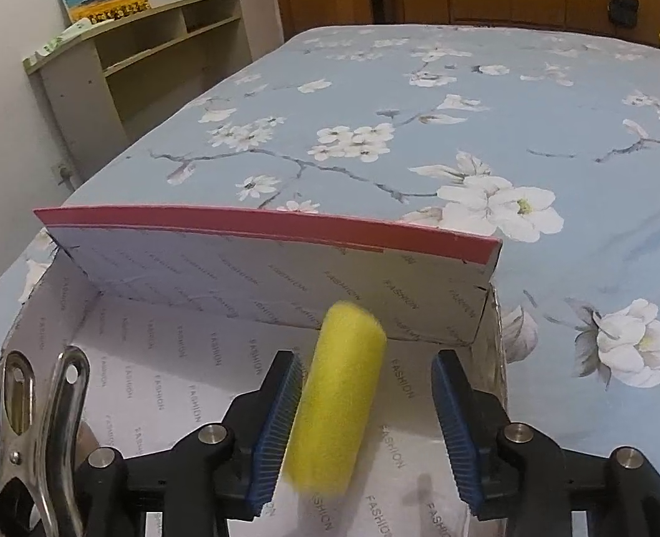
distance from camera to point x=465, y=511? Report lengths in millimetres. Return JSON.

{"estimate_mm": 133}

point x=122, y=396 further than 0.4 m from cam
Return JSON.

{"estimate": false}

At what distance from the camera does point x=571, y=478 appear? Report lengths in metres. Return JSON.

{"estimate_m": 0.060}

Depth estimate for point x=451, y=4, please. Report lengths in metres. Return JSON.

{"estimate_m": 2.032}

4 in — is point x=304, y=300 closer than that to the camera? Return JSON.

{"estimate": false}

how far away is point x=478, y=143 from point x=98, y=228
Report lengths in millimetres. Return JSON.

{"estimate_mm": 335}

